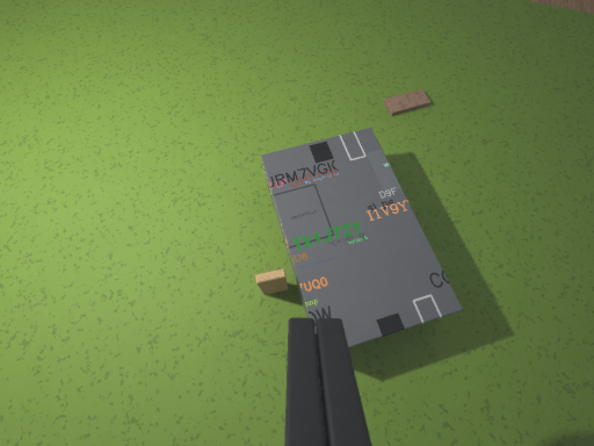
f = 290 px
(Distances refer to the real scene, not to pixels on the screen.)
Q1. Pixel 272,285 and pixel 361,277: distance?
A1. 7 cm.

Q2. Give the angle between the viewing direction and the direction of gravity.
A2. 23°.

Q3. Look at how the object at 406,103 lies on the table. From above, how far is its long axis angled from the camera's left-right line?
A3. 18°.

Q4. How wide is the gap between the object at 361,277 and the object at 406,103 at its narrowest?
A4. 7 cm.

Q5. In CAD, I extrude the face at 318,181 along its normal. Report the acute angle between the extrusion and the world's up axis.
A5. 0°.

